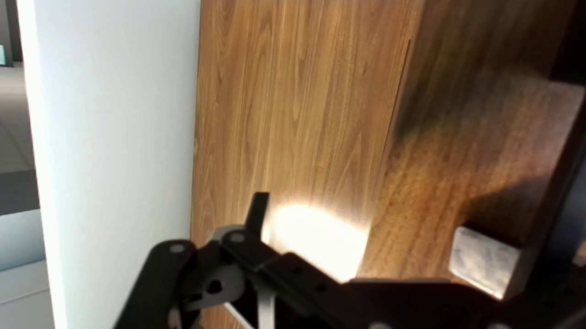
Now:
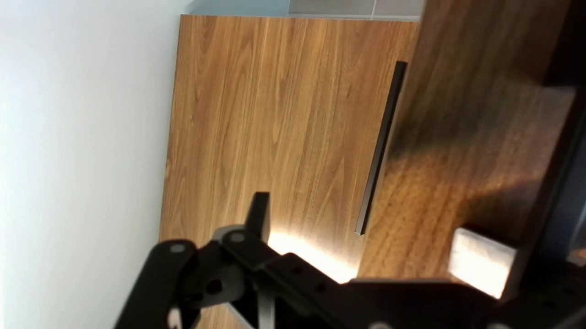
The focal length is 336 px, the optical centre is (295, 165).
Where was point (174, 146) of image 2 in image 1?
[200, 126]
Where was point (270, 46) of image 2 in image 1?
[288, 27]
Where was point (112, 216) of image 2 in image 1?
[148, 192]
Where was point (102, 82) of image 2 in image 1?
[132, 68]
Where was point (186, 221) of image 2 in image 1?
[215, 195]
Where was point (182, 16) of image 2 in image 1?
[202, 0]
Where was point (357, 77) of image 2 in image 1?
[372, 55]
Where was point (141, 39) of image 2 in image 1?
[166, 24]
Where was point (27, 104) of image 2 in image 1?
[68, 92]
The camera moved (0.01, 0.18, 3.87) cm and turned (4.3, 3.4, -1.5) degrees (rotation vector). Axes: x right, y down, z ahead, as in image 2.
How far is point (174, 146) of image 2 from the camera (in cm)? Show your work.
Match in image 1: (200, 126)
Lens distortion: small
Without the rotation = (200, 126) rotated by (-4.3, -3.4, 1.5) degrees = (179, 148)
Shift in x = 179 - 174 = 5 px, too small to triangulate
Estimated depth ≈ 77.2 cm
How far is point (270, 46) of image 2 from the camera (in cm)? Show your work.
Match in image 1: (288, 27)
Lens distortion: small
Without the rotation = (288, 27) rotated by (-4.3, -3.4, 1.5) degrees = (272, 55)
Shift in y = 55 - 46 = 9 px, too small to triangulate
Estimated depth ≈ 55.6 cm
